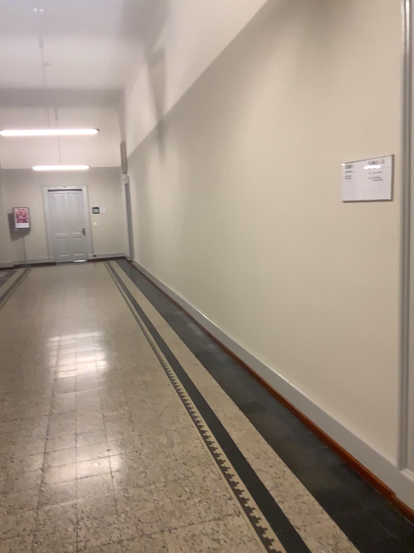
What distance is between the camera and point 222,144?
462 centimetres

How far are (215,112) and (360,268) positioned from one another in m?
2.90

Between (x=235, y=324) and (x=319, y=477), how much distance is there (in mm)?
2135

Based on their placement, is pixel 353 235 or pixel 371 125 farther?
pixel 353 235

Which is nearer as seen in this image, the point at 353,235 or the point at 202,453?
the point at 353,235

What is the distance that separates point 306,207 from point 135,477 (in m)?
1.98

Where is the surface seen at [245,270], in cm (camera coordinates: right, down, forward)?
(36, 0, 416)

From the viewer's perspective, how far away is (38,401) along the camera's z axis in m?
3.77

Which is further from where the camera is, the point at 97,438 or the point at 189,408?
the point at 189,408

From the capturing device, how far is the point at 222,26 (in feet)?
13.8

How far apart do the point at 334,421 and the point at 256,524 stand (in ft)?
2.92

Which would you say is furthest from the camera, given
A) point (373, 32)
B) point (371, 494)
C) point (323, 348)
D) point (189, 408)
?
point (189, 408)

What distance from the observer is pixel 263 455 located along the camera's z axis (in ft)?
9.25

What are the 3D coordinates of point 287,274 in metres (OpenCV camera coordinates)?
(0.60, 0.03, 3.39)

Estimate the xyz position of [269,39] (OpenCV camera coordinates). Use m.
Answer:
(0.47, -1.72, 3.39)

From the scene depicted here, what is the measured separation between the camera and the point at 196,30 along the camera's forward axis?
16.0ft

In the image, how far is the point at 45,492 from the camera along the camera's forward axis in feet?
8.32

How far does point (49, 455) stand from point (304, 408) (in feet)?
5.70

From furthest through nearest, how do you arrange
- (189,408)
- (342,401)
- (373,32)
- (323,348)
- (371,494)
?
(189,408) → (323,348) → (342,401) → (371,494) → (373,32)

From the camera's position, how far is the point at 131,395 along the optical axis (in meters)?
3.84

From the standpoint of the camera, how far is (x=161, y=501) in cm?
243

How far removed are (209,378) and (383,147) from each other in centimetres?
262

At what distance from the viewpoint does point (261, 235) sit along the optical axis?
379 cm
